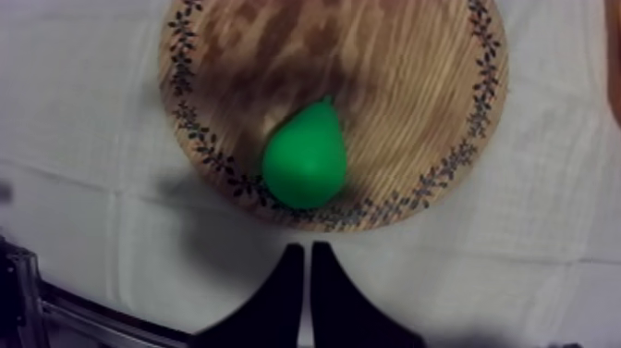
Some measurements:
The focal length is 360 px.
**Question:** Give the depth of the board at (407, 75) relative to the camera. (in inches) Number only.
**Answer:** 11.3

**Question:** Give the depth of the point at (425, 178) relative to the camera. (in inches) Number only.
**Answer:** 11.4

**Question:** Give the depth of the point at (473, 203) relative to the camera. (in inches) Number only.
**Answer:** 11.9

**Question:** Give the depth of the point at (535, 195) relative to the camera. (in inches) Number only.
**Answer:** 12.0

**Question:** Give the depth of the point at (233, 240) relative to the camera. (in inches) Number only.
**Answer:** 12.0

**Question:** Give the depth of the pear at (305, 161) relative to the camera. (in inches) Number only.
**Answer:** 9.6

